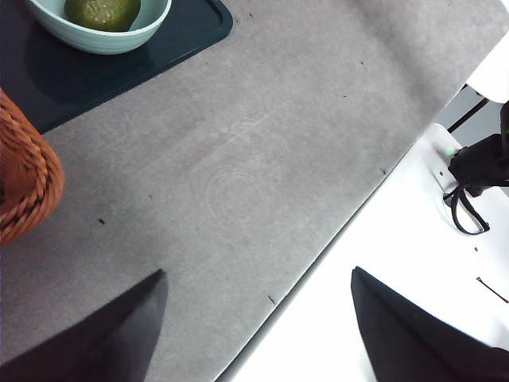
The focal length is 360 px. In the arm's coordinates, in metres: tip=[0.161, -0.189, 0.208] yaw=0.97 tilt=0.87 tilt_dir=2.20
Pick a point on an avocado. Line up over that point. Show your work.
Avocado: pixel (101, 15)
Going straight down, the gripper lands at: (171, 329)
Error right in the picture ≈ -0.094 m
Error up in the picture ≈ 0.245 m
Picture right, in the arm's axes = (cos(yaw), sin(yaw)) = (cos(0.97), sin(0.97)) = (0.565, 0.825)
Picture up, in the arm's axes = (-sin(yaw), cos(yaw)) = (-0.825, 0.565)
Move = error right × picture right + error up × picture up = -0.094 × (0.565, 0.825) + 0.245 × (-0.825, 0.565) = (-0.255, 0.061) m
Target = tip + move = (0.161, -0.189) + (-0.255, 0.061) = (-0.094, -0.128) m
Distance to move = √((-0.255)² + 0.061²) = 0.262 m
Lined up already (within 0.02 m)? 0.262 ≥ 0.02, so no
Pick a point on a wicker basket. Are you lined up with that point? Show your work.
Wicker basket: pixel (30, 167)
Going straight down, the gripper lands at: (171, 329)
Error right in the picture ≈ -0.108 m
Error up in the picture ≈ 0.086 m
Picture right, in the arm's axes = (cos(yaw), sin(yaw)) = (cos(0.97), sin(0.97)) = (0.565, 0.825)
Picture up, in the arm's axes = (-sin(yaw), cos(yaw)) = (-0.825, 0.565)
Move = error right × picture right + error up × picture up = -0.108 × (0.565, 0.825) + 0.086 × (-0.825, 0.565) = (-0.132, -0.041) m
Target = tip + move = (0.161, -0.189) + (-0.132, -0.041) = (0.029, -0.230) m
Distance to move = √((-0.132)² + (-0.041)²) = 0.138 m
Lined up (within 0.02 m)? 0.138 ≥ 0.02, so no
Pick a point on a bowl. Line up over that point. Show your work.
Bowl: pixel (89, 40)
Going straight down, the gripper lands at: (171, 329)
Error right in the picture ≈ -0.098 m
Error up in the picture ≈ 0.213 m
Picture right, in the arm's axes = (cos(yaw), sin(yaw)) = (cos(0.97), sin(0.97)) = (0.565, 0.825)
Picture up, in the arm's axes = (-sin(yaw), cos(yaw)) = (-0.825, 0.565)
Move = error right × picture right + error up × picture up = -0.098 × (0.565, 0.825) + 0.213 × (-0.825, 0.565) = (-0.231, 0.039) m
Target = tip + move = (0.161, -0.189) + (-0.231, 0.039) = (-0.070, -0.150) m
Distance to move = √((-0.231)² + 0.039²) = 0.234 m
Lined up already (within 0.02 m)? 0.234 ≥ 0.02, so no
